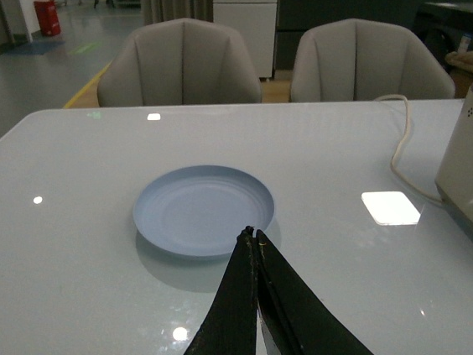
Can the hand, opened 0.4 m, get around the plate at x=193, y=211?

Yes.

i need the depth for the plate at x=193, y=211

492 mm.

